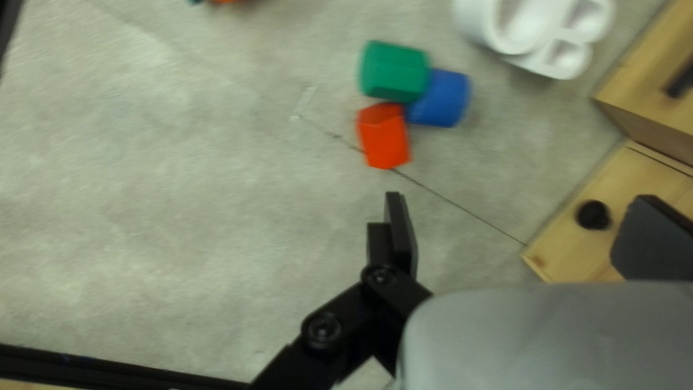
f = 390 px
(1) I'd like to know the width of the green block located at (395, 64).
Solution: roughly 5 centimeters
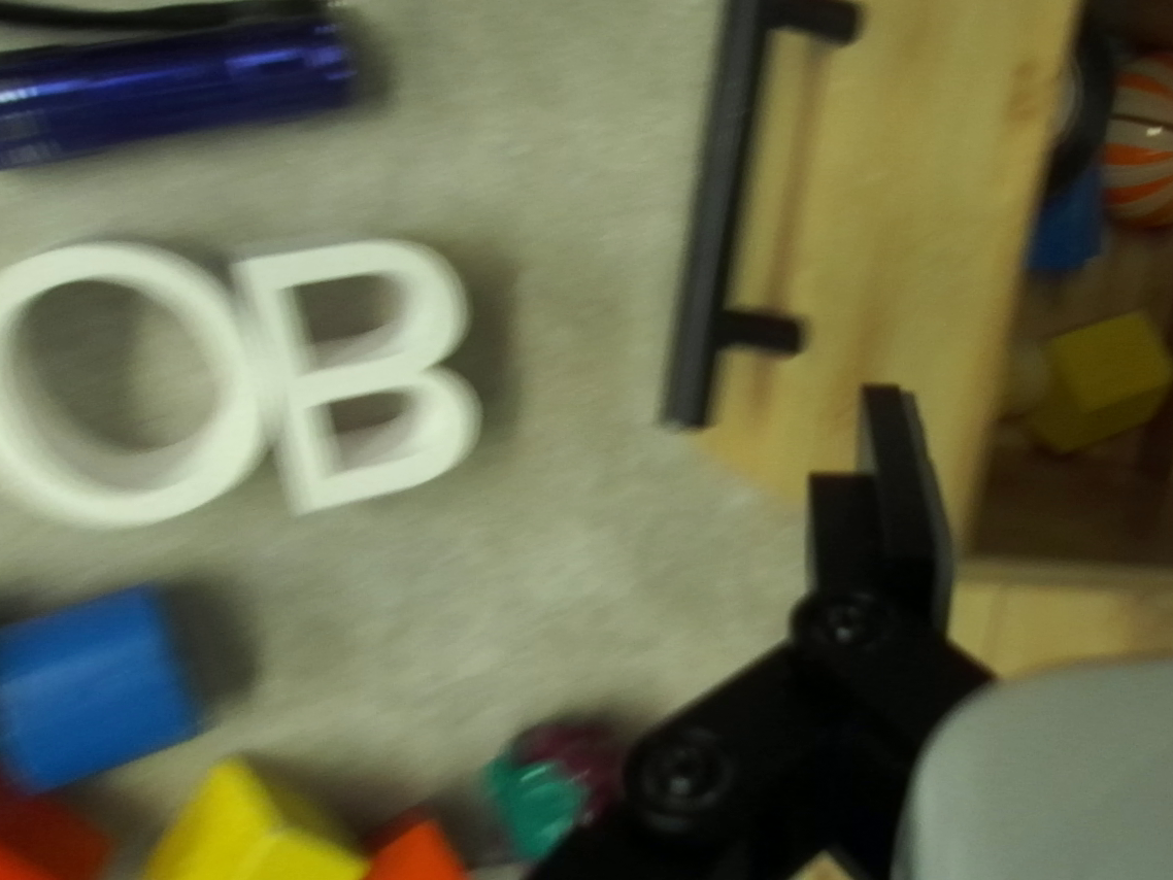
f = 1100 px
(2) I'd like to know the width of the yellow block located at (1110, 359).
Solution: roughly 5 centimeters
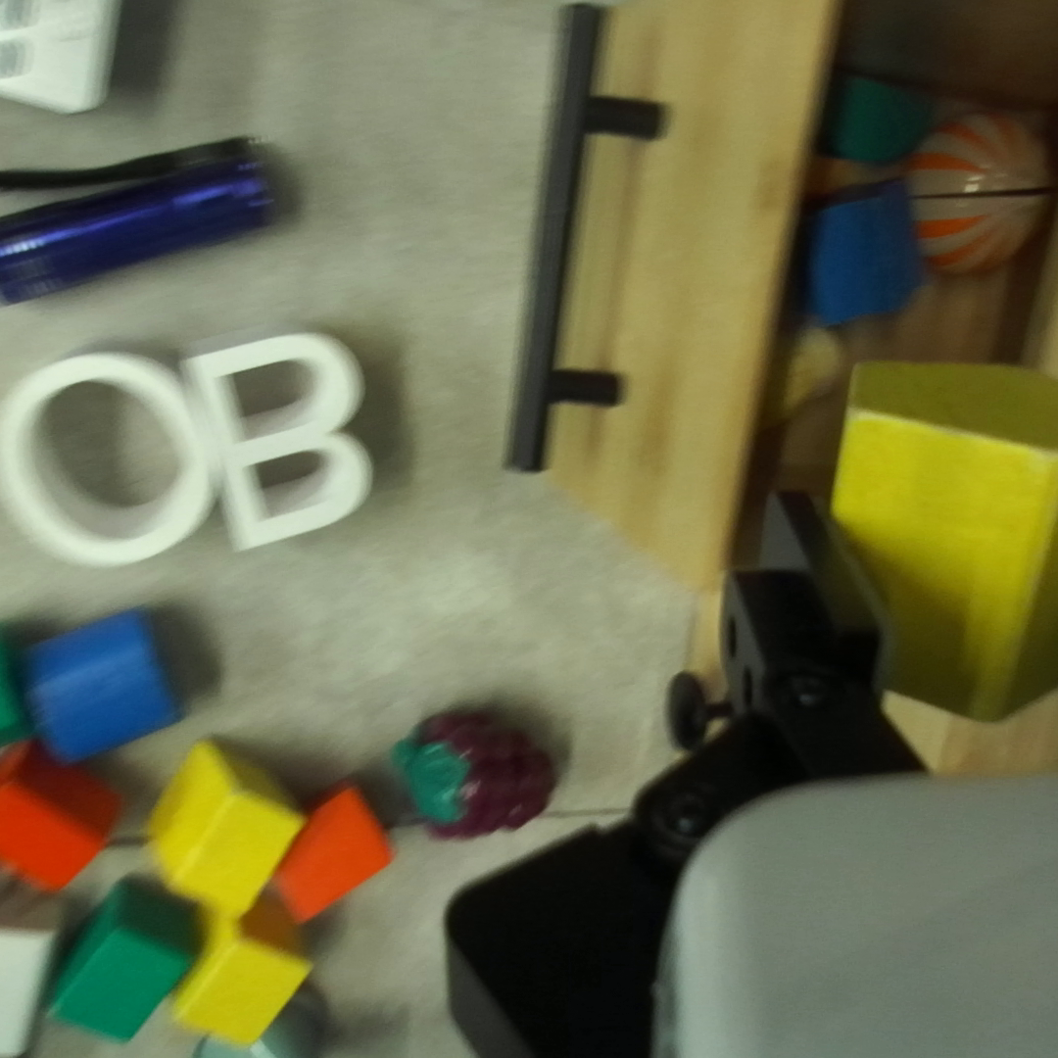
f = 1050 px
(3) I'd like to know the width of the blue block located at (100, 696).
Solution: roughly 4 centimeters
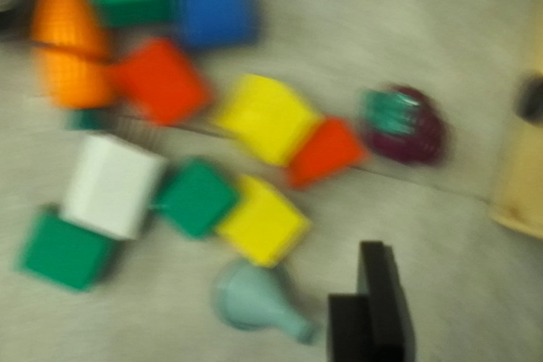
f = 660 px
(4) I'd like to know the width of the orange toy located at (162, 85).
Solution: roughly 4 centimeters
